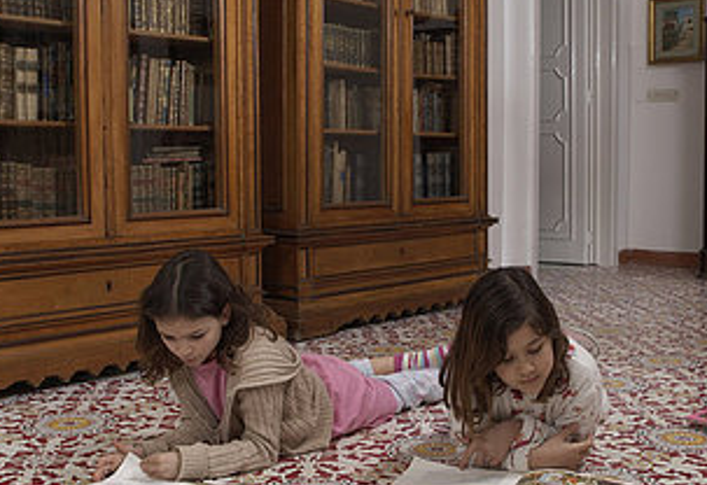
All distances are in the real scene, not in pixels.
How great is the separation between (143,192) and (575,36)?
4407 mm

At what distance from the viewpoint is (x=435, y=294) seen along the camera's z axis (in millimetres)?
4716

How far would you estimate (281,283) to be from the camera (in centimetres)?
413

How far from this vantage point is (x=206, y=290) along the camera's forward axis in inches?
83.4

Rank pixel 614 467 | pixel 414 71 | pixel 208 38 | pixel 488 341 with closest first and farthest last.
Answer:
pixel 488 341
pixel 614 467
pixel 208 38
pixel 414 71

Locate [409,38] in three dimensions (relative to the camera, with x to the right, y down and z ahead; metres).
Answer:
(0.26, -0.96, 4.49)

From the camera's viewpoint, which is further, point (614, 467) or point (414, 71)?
point (414, 71)

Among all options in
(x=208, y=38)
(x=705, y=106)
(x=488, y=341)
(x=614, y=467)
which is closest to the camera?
(x=488, y=341)

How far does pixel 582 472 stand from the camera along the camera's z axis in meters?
2.27

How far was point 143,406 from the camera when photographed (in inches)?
119

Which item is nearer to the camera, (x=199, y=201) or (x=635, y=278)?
(x=199, y=201)

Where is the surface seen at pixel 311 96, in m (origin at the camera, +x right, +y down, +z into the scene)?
(-0.17, -0.61, 4.08)

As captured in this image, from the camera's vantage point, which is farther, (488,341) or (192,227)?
(192,227)

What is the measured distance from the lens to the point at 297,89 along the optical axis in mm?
4032

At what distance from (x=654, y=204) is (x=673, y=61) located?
1.03m

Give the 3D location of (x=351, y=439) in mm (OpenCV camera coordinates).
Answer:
(-3, 531, 2650)

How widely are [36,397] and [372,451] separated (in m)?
1.24

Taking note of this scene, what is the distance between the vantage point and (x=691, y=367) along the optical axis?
3488 mm

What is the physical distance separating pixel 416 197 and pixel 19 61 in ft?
6.57

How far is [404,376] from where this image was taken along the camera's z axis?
9.63ft

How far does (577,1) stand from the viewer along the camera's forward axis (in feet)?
22.8

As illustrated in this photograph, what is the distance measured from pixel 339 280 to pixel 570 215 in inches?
135

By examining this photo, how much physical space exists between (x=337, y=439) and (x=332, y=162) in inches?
70.7
